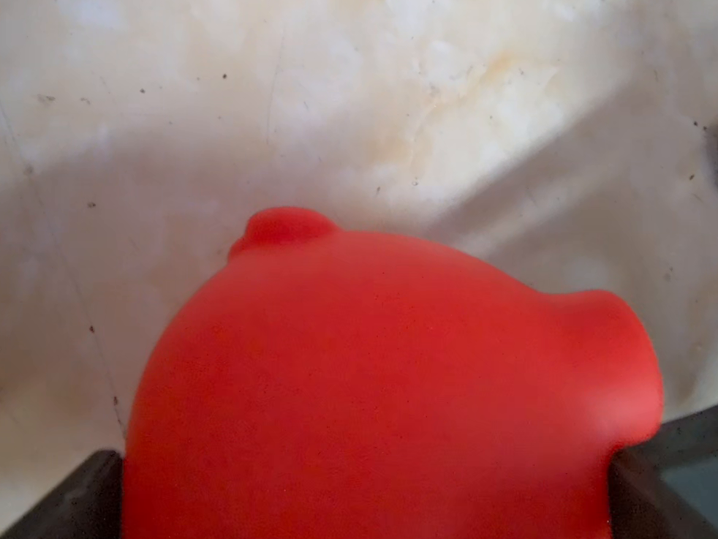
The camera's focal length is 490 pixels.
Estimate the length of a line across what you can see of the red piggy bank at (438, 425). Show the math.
Real span ≈ 9.1 cm
Endpoints: (130, 425), (658, 425)
Span in pixels = 658 - 130 = 528 px
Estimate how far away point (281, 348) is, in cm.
8.0
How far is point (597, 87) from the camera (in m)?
0.21
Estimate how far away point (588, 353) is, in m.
0.09
